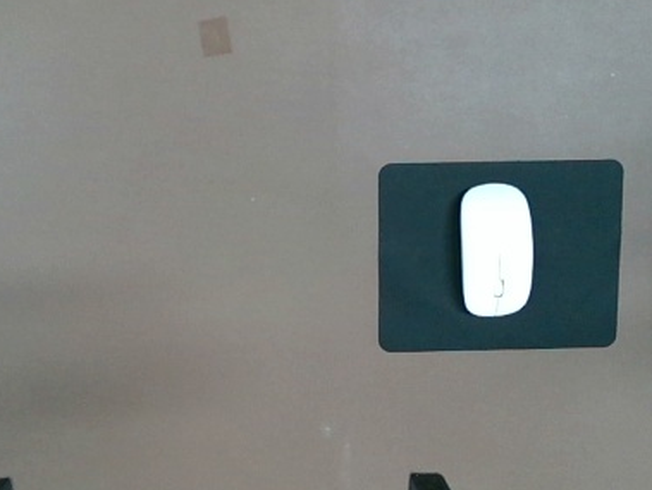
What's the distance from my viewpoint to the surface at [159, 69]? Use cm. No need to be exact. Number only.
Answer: 54
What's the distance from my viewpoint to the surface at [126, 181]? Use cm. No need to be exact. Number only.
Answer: 54
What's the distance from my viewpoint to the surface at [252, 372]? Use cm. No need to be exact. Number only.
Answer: 58
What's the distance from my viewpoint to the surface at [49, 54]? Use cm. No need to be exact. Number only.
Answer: 52
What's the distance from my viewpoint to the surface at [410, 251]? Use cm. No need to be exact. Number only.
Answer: 58
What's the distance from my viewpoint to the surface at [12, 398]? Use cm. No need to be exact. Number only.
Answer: 56
